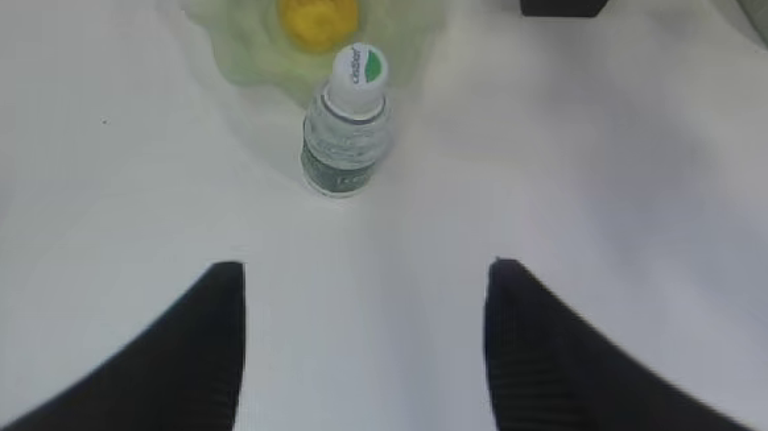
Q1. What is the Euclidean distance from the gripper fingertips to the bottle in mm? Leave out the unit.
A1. 293

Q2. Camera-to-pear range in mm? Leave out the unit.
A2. 527

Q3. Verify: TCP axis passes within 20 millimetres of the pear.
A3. no

